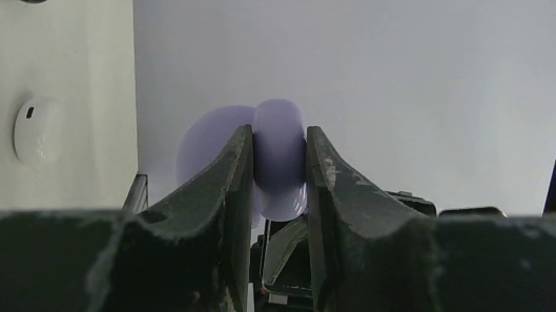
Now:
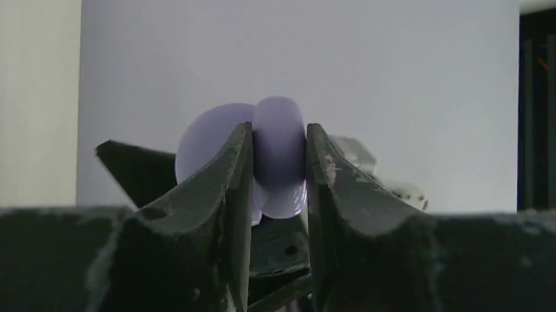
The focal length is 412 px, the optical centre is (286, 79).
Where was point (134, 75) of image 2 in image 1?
out of view
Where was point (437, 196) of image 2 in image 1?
[488, 96]
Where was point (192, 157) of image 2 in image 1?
moved
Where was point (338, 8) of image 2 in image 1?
out of view
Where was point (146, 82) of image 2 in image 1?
out of view
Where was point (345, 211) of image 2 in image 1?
on the gripper
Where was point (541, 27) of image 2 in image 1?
out of view
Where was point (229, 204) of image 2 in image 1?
on the gripper
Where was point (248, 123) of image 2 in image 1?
on the gripper
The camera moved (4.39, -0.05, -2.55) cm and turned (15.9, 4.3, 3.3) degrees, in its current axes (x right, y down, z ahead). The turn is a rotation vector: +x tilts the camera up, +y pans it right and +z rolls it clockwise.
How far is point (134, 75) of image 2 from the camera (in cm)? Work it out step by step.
In image 1: out of view, so can't triangulate
Estimated depth ≈ 73.1 cm
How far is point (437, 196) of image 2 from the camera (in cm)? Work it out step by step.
In image 1: (488, 96)
Lens distortion: small
Without the rotation = (488, 96) rotated by (-15.9, -4.3, -3.3) degrees = (463, 201)
Disparity in x = 463 - 437 = 26 px
Pixels from centre = 463 - 286 = 177 px
Depth = (focal length · move right - pixels from centre · move ahead) / disparity = (412 · 4.39 - 177 · (-2.55)) / 26 = (1808.68 - (-451.35)) / 26 = 2260.03 / 26 = 86.9 cm
